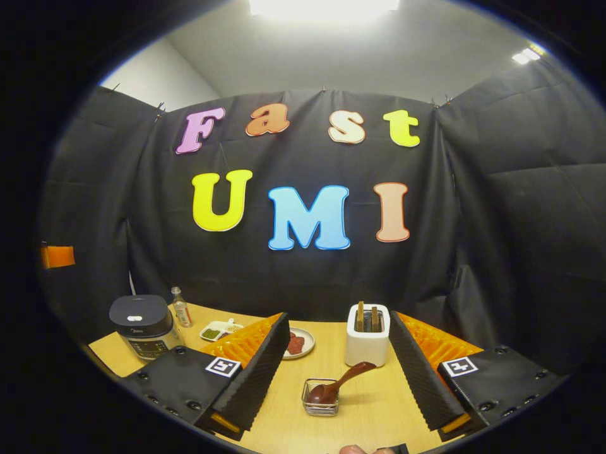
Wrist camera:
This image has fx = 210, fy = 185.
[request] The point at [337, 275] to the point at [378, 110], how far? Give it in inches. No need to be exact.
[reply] Looks like 40 in.
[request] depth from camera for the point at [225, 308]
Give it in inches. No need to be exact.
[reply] 34 in from the camera.
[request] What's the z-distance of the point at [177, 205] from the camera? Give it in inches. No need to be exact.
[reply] Roughly 36 in from the viewpoint.
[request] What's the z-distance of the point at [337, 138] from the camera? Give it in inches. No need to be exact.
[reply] Looks like 35 in.
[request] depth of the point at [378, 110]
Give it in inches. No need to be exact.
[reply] I'd estimate 35 in.
